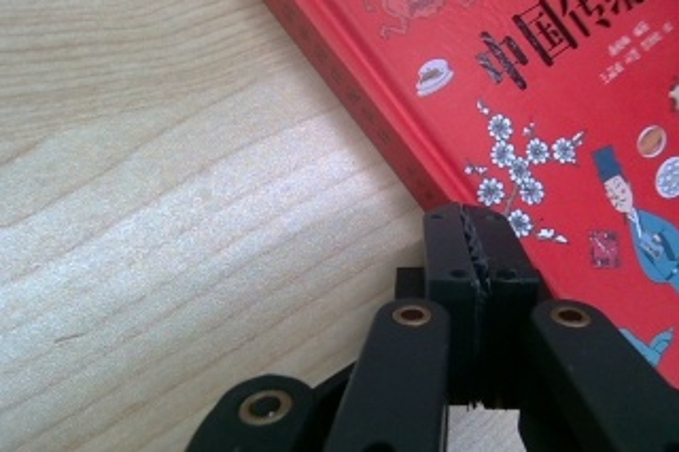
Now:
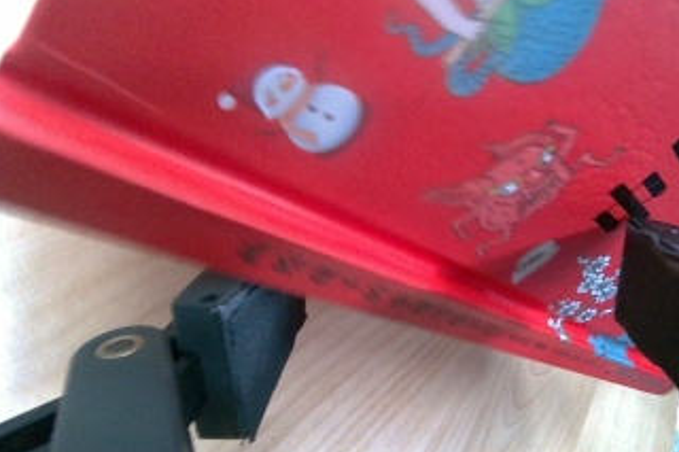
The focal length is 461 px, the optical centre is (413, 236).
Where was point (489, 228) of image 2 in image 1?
moved
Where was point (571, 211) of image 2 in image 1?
moved
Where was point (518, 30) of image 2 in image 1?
out of view
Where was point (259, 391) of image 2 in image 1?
on the gripper
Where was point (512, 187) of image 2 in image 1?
moved
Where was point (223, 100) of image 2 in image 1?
out of view
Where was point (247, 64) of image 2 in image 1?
out of view
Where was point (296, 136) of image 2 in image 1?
out of view
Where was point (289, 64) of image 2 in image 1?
out of view
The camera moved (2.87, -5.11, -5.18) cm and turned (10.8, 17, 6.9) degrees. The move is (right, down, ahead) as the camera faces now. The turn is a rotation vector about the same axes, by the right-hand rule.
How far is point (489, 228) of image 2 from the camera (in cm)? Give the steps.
Match in image 1: it moved, so can't triangulate
Depth ≈ 9.3 cm
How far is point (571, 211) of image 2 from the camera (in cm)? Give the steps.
Match in image 1: it moved, so can't triangulate
Depth ≈ 9.6 cm
